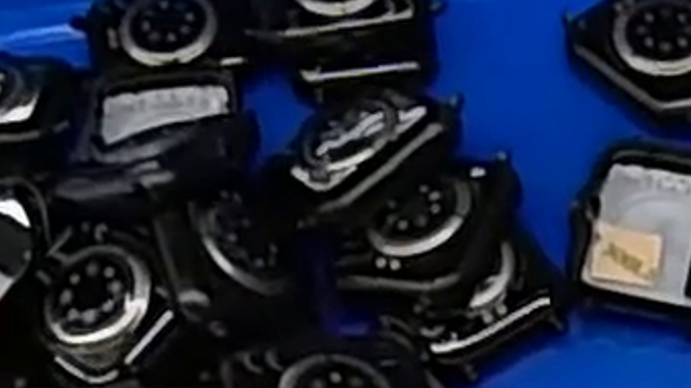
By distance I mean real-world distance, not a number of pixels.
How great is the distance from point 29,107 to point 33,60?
1.6 cm

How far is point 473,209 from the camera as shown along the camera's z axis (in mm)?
322

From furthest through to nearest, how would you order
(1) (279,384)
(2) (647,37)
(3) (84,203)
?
(2) (647,37) > (3) (84,203) > (1) (279,384)

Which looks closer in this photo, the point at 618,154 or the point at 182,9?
the point at 618,154

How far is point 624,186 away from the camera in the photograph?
13.32 inches

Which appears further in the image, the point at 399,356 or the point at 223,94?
the point at 223,94

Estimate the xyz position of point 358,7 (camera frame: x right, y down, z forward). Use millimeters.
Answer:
(3, -45, 362)

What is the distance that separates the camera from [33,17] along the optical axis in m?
0.406

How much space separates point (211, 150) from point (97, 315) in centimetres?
4.3

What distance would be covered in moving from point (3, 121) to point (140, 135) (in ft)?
0.111

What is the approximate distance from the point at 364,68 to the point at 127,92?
5.8cm

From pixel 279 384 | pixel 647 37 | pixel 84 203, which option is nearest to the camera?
pixel 279 384

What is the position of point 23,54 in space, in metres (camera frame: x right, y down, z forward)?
(-0.080, -0.035, 0.376)

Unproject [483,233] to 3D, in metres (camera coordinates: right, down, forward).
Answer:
(0.030, 0.009, 0.321)

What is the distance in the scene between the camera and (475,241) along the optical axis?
0.320 m

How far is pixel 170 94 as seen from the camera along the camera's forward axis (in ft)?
1.190

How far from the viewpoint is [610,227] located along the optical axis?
1.096 ft

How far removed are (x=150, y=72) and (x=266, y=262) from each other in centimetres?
7.3

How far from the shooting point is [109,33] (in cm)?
37.5

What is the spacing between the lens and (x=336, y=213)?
12.97 inches

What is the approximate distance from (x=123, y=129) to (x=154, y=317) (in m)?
0.065

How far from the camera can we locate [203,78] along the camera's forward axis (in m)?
0.366

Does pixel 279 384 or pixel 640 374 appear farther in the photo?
pixel 640 374
